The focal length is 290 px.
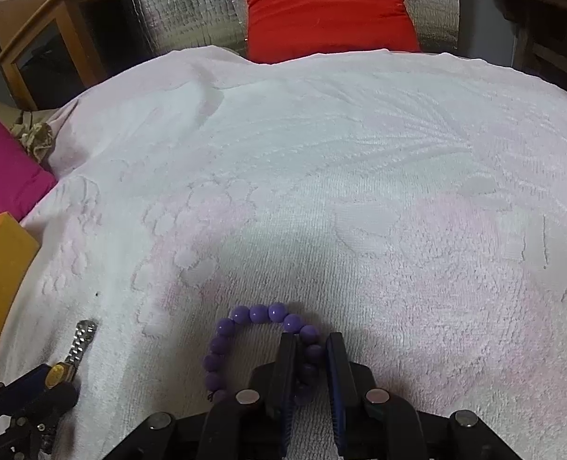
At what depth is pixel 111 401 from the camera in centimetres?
12.0

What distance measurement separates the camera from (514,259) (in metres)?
0.117

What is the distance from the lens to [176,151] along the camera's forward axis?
11.02 inches

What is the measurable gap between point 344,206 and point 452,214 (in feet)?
0.206

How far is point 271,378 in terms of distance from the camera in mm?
89

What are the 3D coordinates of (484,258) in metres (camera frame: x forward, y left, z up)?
(0.123, -0.104, -0.012)

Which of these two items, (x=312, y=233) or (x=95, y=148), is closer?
(x=312, y=233)

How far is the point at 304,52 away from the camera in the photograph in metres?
0.544

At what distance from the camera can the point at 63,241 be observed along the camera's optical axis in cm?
23.6

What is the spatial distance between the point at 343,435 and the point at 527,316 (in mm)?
109

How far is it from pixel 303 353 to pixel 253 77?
41.4 cm

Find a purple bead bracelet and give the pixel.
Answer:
(255, 338)

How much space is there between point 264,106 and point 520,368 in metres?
0.322

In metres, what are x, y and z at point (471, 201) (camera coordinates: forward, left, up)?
(0.146, -0.111, 0.020)

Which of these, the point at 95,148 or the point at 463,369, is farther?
the point at 95,148

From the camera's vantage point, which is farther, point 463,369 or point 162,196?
point 162,196

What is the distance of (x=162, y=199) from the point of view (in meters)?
0.221

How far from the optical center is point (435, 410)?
86mm
